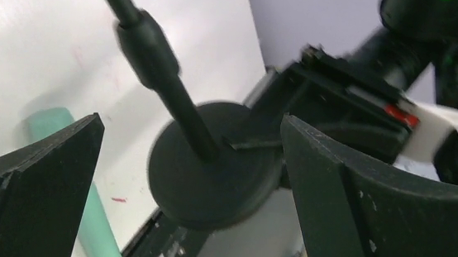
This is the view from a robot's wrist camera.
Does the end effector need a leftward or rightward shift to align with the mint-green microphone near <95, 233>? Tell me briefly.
Going by the photo, left.
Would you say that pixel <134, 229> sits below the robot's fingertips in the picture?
Yes.
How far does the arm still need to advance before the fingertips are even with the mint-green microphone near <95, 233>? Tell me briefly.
Something like 1.6 centimetres.
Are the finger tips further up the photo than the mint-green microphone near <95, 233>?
Yes.
